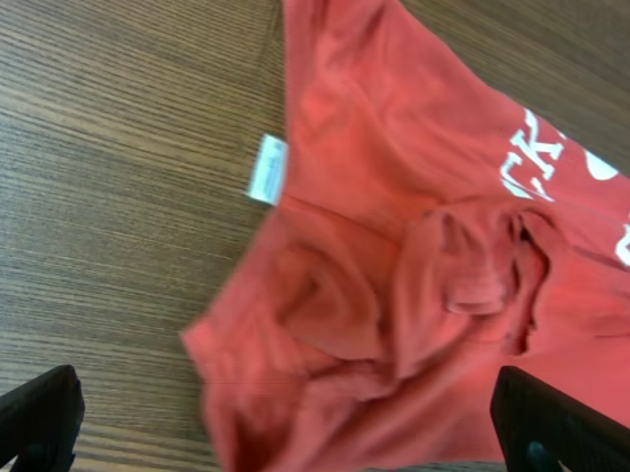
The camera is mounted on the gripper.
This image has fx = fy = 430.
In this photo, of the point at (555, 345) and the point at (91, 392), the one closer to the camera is the point at (91, 392).
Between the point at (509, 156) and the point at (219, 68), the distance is 7in.
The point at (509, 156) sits 10in from the camera.
